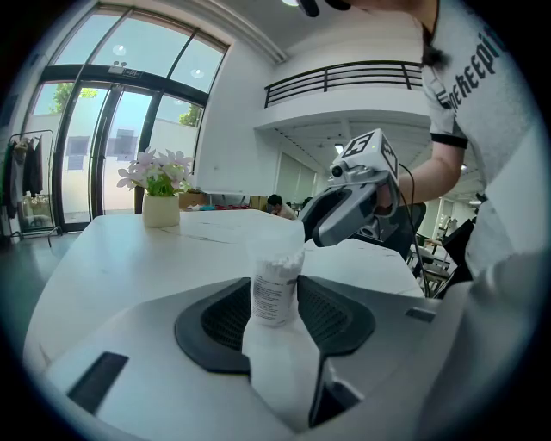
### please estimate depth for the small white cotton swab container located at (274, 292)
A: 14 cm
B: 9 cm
B

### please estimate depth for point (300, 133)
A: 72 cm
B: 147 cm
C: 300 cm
C

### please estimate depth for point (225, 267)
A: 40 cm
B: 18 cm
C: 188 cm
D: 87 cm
B

